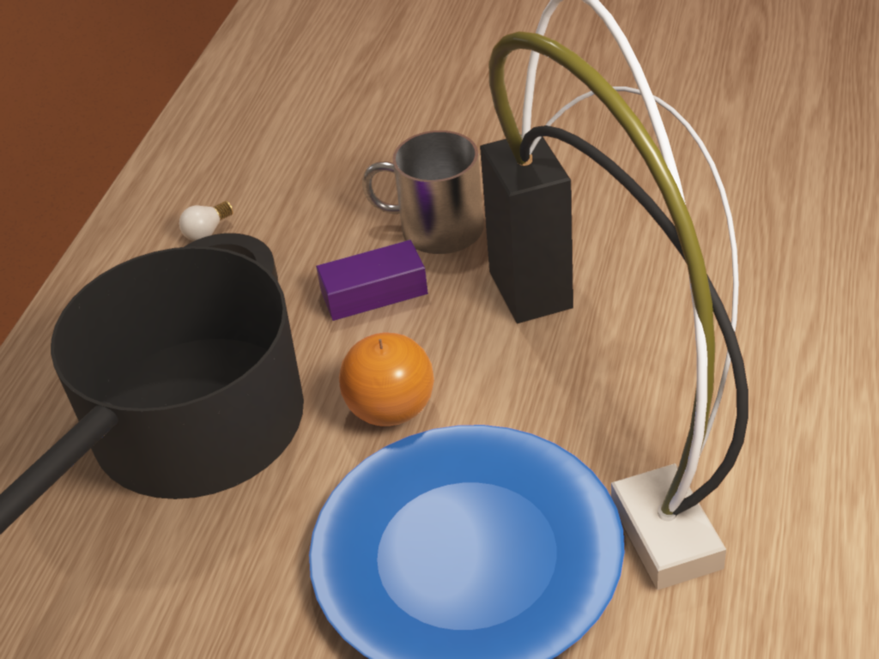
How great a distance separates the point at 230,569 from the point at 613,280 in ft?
1.53

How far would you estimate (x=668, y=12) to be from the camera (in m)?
1.61

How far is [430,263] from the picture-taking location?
4.294 ft

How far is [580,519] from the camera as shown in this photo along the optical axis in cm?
105.2

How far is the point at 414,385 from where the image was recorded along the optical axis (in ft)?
3.65

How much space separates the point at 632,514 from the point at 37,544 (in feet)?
1.62

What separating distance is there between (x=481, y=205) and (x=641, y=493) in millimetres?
398

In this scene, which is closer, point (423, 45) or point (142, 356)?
point (142, 356)

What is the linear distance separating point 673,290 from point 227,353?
42.8 centimetres

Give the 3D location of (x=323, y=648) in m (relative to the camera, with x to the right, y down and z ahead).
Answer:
(-0.089, 0.243, 0.999)

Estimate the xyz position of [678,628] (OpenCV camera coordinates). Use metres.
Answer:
(0.180, 0.225, 0.986)

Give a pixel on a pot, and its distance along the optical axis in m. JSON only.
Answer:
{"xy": [169, 358], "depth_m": 1.237}

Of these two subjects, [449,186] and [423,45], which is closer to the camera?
[449,186]

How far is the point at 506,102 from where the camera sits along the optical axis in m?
1.09

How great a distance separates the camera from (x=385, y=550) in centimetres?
105.5

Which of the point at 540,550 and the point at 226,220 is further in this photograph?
the point at 226,220

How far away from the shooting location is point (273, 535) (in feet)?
3.55

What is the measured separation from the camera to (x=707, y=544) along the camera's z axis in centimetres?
100.3

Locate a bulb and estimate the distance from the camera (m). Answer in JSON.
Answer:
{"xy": [203, 220], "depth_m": 1.341}
